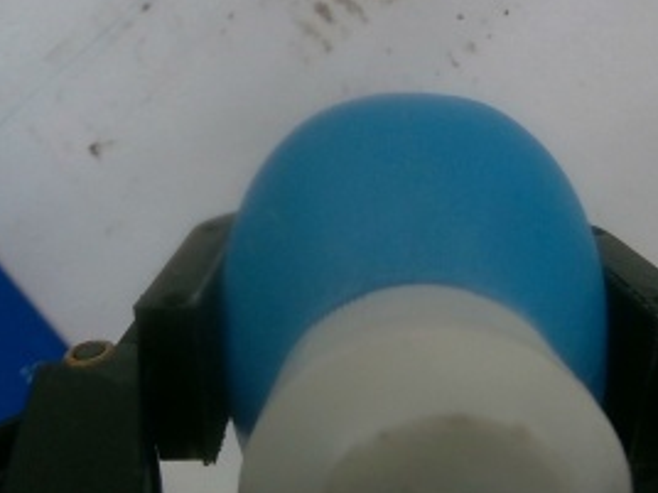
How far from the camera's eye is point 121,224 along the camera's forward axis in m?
0.285

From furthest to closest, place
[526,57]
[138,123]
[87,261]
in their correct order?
1. [87,261]
2. [138,123]
3. [526,57]

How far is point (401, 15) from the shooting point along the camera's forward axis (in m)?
0.248

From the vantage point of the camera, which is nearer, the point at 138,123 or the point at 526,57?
the point at 526,57

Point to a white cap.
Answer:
[438,442]

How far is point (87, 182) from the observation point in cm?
28.0

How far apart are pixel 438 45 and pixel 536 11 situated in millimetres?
48

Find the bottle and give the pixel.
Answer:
(413, 234)

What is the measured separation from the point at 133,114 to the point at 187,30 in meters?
0.050

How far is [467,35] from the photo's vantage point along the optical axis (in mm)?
248

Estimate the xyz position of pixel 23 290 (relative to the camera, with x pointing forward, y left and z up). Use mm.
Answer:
(298, 168, -24)

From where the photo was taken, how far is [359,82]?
10.13 inches

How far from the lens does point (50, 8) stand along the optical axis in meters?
0.259

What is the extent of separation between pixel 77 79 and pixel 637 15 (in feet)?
0.892

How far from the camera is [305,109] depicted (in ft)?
0.862

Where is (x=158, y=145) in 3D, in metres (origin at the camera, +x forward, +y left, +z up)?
(0.272, 0.087, 0.051)

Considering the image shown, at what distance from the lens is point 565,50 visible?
247mm

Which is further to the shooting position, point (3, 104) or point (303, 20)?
point (3, 104)

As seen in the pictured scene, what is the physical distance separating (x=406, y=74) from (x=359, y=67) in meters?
0.023
